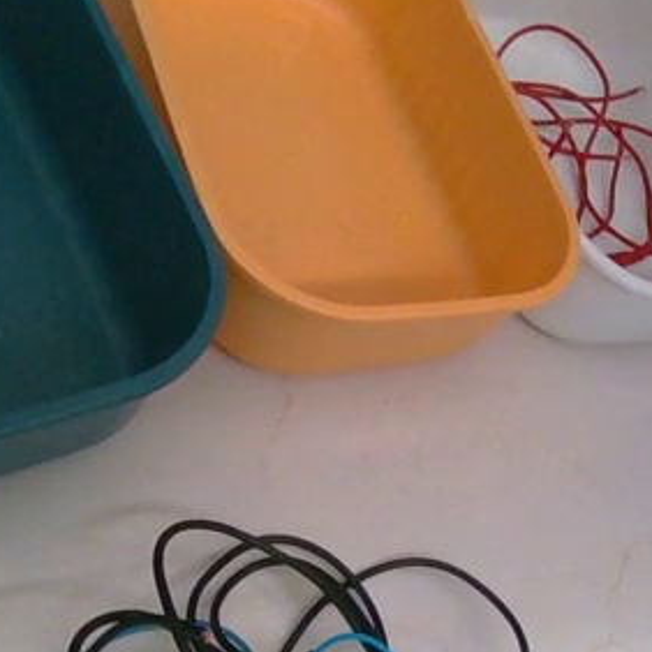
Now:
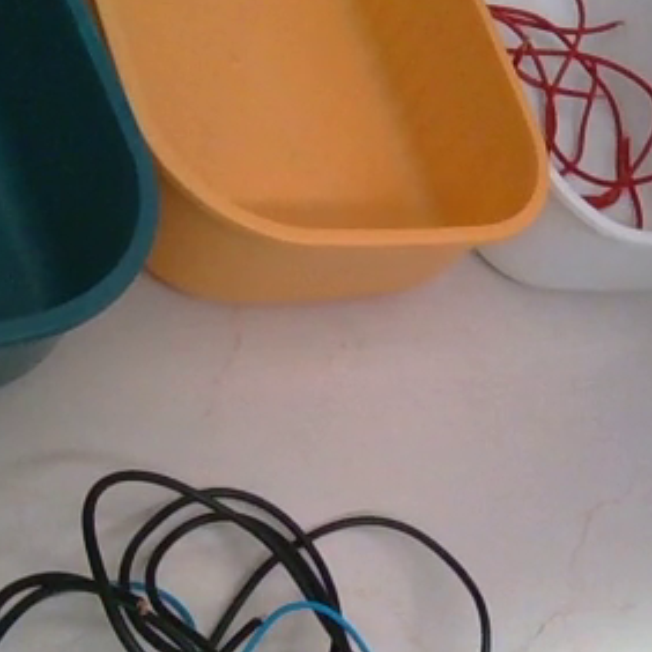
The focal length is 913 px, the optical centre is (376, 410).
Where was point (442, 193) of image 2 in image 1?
[477, 258]
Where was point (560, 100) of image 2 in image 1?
[591, 165]
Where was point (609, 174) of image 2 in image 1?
[640, 231]
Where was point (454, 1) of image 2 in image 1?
[480, 86]
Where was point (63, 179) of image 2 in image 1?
[135, 265]
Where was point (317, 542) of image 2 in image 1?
[366, 582]
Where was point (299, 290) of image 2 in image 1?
[345, 353]
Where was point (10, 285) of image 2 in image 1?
[90, 359]
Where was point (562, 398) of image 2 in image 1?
[599, 445]
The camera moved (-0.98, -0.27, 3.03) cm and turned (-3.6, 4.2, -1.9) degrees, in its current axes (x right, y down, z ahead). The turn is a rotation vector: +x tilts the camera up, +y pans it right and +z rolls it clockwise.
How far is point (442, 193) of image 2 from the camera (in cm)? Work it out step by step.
Match in image 1: (477, 258)
Lens distortion: small
Without the rotation = (477, 258) rotated by (3.6, -4.2, 1.9) degrees = (416, 202)
Parallax in x = 416 - 442 = -26 px
Pixels from centre = 416 - 376 = 40 px
Depth = (focal length · move right - pixels from centre · move ahead) / parallax = (913 · (-0.98) - 40 · 3.03) / (-26) = (-894.74 - 121.2) / (-26) = -1015.94 / (-26) = 39.1 cm
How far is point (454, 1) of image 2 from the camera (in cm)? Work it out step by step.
Match in image 1: (480, 86)
Lens distortion: small
Without the rotation = (480, 86) rotated by (3.6, -4.2, 1.9) degrees = (426, 25)
Parallax in x = 426 - 454 = -28 px
Pixels from centre = 426 - 376 = 50 px
Depth = (focal length · move right - pixels from centre · move ahead) / parallax = (913 · (-0.98) - 50 · 3.03) / (-28) = (-894.74 - 151.5) / (-28) = -1046.24 / (-28) = 37.4 cm
